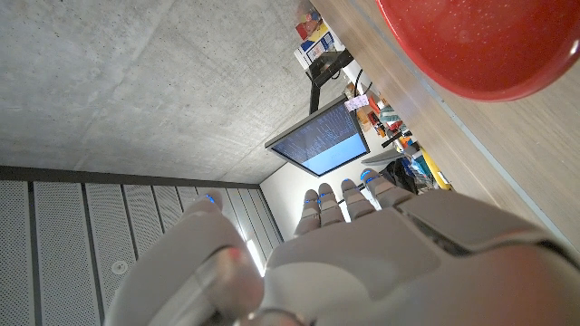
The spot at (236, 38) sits 1.058 m from the camera.
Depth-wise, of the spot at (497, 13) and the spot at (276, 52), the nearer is the spot at (497, 13).
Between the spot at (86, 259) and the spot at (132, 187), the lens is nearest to the spot at (86, 259).
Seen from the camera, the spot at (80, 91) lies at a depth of 0.890 m.
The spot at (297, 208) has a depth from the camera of 2.583 m.
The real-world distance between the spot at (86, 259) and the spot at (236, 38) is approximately 1.340 m.
